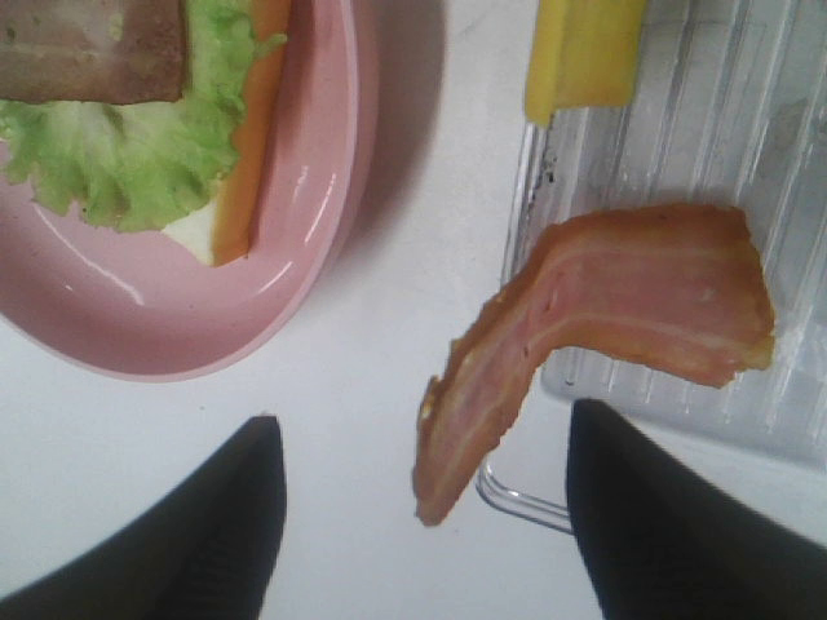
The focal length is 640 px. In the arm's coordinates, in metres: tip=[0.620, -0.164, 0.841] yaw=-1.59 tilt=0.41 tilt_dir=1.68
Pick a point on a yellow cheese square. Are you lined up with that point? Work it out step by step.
Yellow cheese square: pixel (586, 49)
Spot straight below the gripper: (429, 430)
Offset right in the image ≈ 0.013 m
Offset up in the image ≈ 0.068 m
Image right, in the arm's axes = (cos(yaw), sin(yaw)) = (cos(-1.59), sin(-1.59)) = (-0.019, -1.000)
Image up, in the arm's axes = (-sin(yaw), cos(yaw)) = (1.000, -0.019)
Move = offset right · image right + offset up · image up = 0.013 · (-0.019, -1.000) + 0.068 · (1.000, -0.019) = (0.068, -0.014) m
Goal = tip + move = (0.620, -0.164) + (0.068, -0.014) = (0.688, -0.178) m
Distance to move = √(0.068² + (-0.014)²) = 0.069 m
Lined up (within 0.02 m)? 0.069 ≥ 0.02, so no
